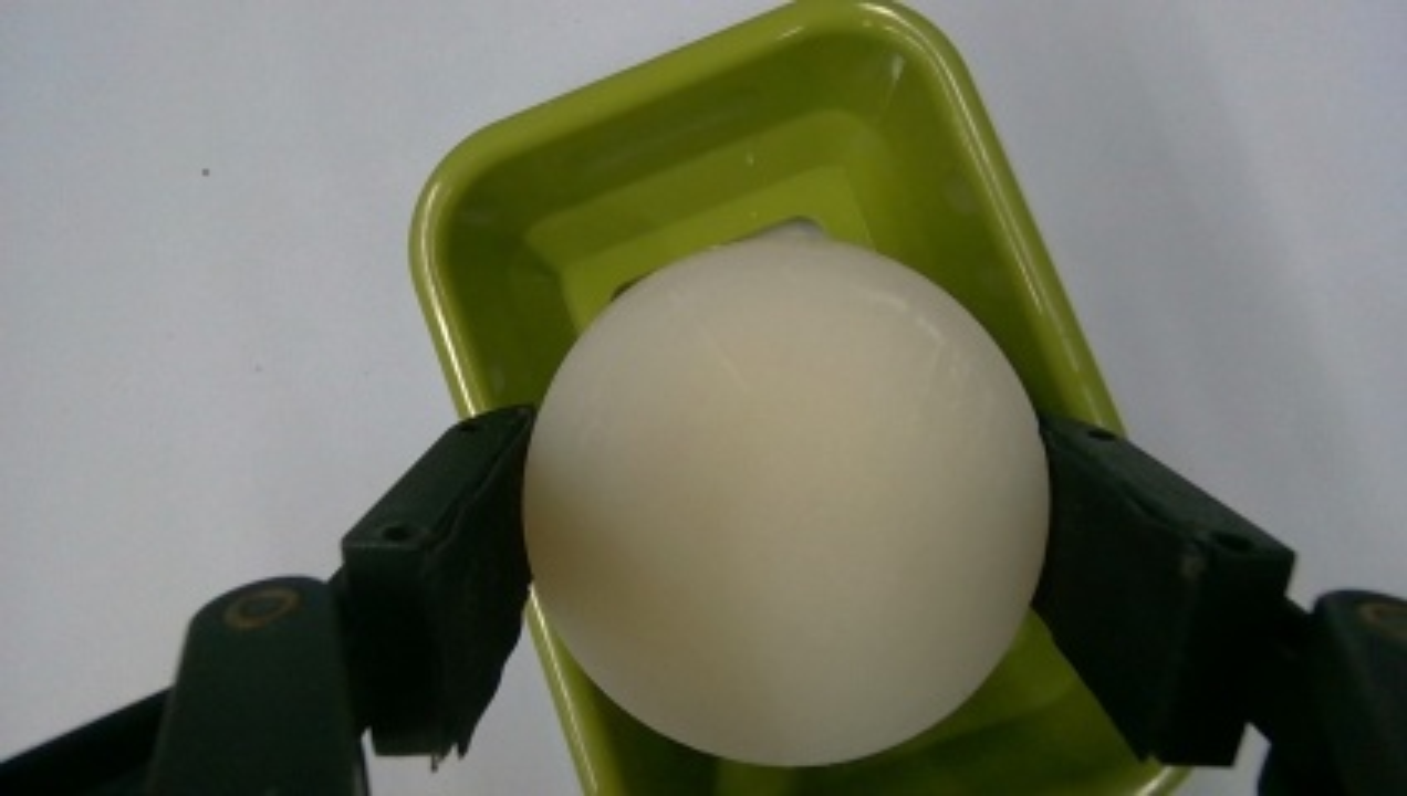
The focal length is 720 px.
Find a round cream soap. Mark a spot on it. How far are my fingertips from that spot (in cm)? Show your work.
Where the fingertips would meet: at (758, 453), depth ≈ 11.2 cm
Round cream soap: at (788, 502), depth ≈ 6.8 cm
Forward = object depth − fingertip depth = 6.8 − 11.2 = -4.4 cm
Right of the fingertips ≈ -0.1 cm
Down from the fingertips ≈ 0.1 cm
Total distance = √(forward² + right² + down²) = √((-4.4)² + (-0.1)² + 0.1²) = 4.4 cm
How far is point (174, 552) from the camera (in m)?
0.151
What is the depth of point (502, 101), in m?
0.152
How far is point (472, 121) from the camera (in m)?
0.152
